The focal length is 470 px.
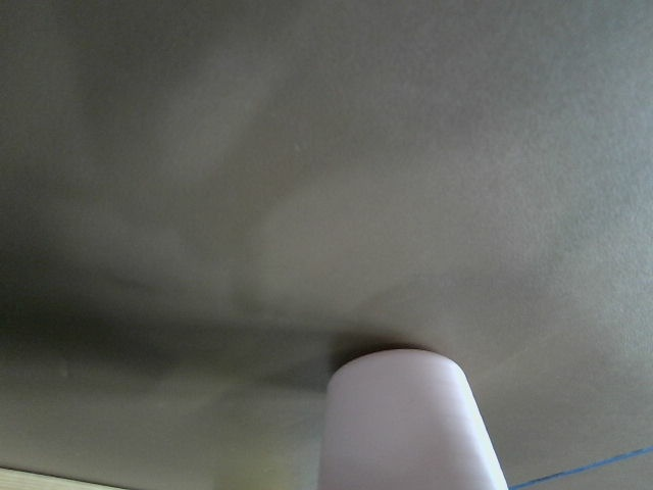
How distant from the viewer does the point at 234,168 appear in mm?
116

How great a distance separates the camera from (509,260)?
0.15m

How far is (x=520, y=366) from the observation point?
20.4cm

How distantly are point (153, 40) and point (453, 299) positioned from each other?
121mm

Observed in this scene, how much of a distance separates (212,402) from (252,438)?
4.8cm

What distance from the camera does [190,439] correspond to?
24.4cm

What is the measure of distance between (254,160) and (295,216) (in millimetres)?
22

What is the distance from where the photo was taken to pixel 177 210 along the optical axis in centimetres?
12.5

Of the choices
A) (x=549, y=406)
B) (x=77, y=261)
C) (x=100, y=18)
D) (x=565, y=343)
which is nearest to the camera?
(x=100, y=18)

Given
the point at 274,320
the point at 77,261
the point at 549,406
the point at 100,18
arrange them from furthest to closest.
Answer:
the point at 549,406
the point at 274,320
the point at 77,261
the point at 100,18

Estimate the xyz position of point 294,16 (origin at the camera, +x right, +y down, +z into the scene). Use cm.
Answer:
(-0.6, -4.3, 9.0)

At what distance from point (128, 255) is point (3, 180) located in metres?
0.04

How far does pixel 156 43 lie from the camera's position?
92mm

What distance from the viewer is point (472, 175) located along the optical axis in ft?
0.40

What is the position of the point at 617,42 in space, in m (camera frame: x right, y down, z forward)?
(0.060, -0.042, 0.097)

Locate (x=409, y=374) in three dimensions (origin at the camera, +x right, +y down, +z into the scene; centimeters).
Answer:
(3.0, 4.7, 17.1)

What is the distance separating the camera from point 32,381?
0.617 ft

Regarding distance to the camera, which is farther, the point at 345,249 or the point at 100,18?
the point at 345,249

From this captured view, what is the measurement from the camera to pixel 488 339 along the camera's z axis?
18.5 cm

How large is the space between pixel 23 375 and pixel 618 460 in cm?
35.7

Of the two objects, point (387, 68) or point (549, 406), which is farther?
point (549, 406)

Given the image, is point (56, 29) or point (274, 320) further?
point (274, 320)

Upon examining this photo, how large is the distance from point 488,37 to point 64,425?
9.38 inches
